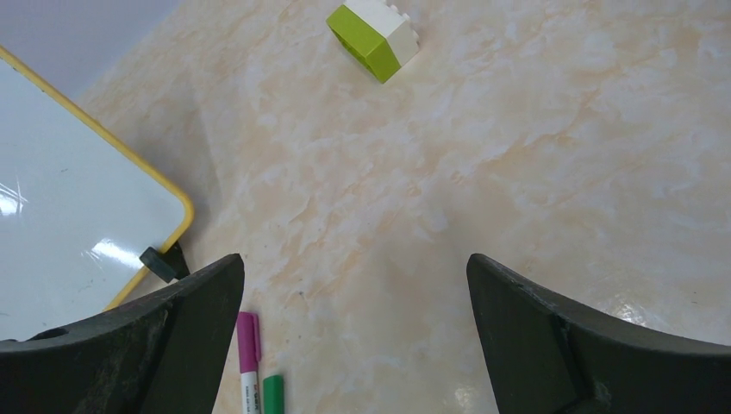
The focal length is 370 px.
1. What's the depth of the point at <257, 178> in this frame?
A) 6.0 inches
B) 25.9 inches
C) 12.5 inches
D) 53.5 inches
C) 12.5 inches
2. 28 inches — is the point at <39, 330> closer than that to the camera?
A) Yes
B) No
A) Yes
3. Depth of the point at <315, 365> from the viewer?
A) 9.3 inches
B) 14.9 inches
A) 9.3 inches
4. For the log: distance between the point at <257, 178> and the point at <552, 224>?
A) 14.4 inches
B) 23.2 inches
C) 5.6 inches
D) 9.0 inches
D) 9.0 inches
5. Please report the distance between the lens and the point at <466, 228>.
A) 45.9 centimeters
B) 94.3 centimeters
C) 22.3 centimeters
C) 22.3 centimeters
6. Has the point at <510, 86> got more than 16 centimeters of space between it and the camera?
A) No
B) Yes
B) Yes
